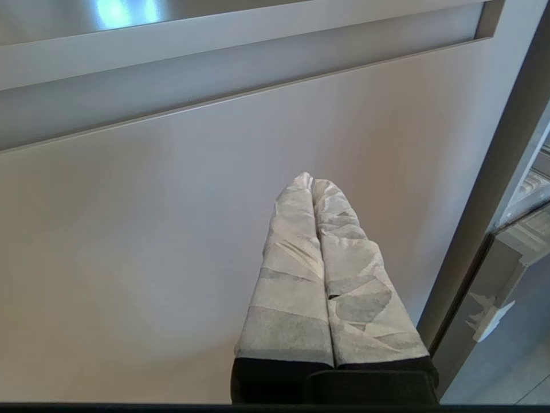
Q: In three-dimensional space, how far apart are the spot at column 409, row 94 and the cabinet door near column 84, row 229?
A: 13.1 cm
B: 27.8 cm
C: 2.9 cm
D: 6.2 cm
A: B
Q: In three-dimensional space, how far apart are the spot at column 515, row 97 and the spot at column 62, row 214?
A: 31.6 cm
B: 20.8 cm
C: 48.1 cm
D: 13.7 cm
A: C
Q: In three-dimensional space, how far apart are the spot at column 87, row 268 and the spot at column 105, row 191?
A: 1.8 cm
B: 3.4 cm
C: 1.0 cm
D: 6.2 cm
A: D
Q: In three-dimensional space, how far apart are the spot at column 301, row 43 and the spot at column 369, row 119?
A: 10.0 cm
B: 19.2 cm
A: A
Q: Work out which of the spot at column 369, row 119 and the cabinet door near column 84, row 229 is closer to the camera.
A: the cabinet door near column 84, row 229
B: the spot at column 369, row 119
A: A
